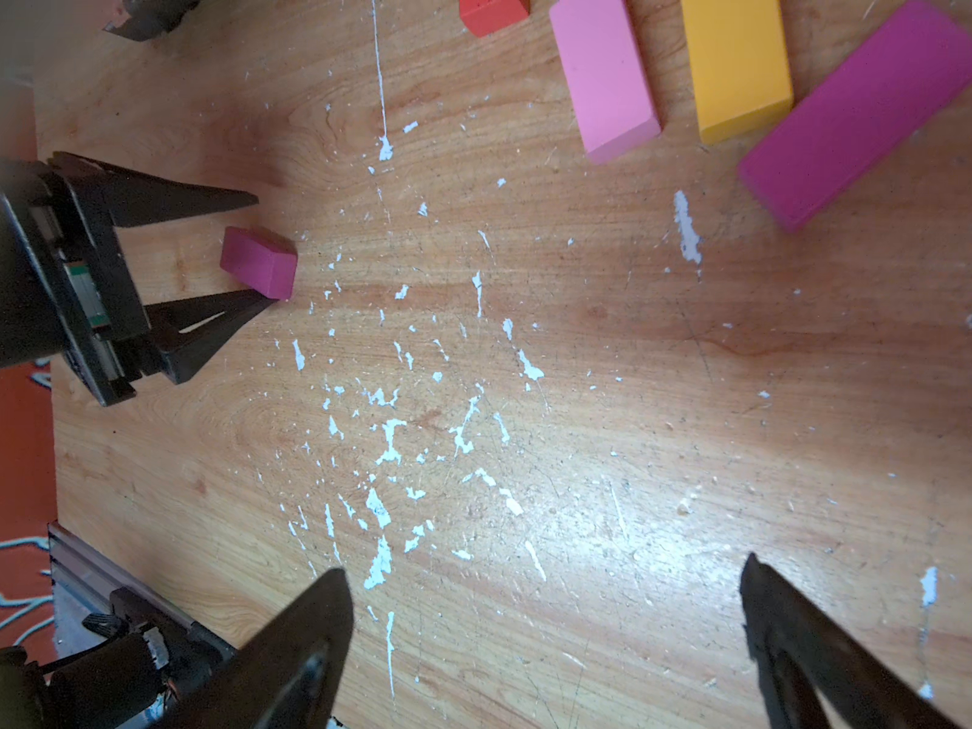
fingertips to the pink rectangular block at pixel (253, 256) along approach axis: 21 centimeters.
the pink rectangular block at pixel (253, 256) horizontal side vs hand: Left.
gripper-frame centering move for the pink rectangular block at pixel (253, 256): Left by 20 centimeters and up by 2 centimeters.
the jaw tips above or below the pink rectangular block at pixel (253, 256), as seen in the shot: Below.
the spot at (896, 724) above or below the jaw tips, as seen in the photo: Below.
